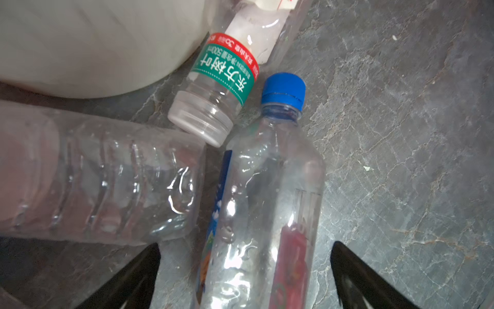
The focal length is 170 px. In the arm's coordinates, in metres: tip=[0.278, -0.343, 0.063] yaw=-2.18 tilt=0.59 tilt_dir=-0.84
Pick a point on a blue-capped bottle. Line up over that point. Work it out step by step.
Blue-capped bottle: pixel (258, 252)
Spot straight below the gripper: (243, 253)
Offset right in the picture ≈ 0.007 m
Offset up in the picture ≈ 0.002 m
Picture right, in the arm's axes = (cos(yaw), sin(yaw)) = (cos(-2.18), sin(-2.18)) = (-0.572, -0.820)
Picture up, in the arm's axes = (-sin(yaw), cos(yaw)) = (0.820, -0.572)
Move = offset right × picture right + offset up × picture up = 0.007 × (-0.572, -0.820) + 0.002 × (0.820, -0.572) = (-0.002, -0.007) m
Target = tip + move = (0.278, -0.343) + (-0.002, -0.007) = (0.276, -0.350) m
Length of the move = √((-0.002)² + (-0.007)²) = 0.007 m
Lined up before moving (within 0.02 m)? 0.007 < 0.02, so yes
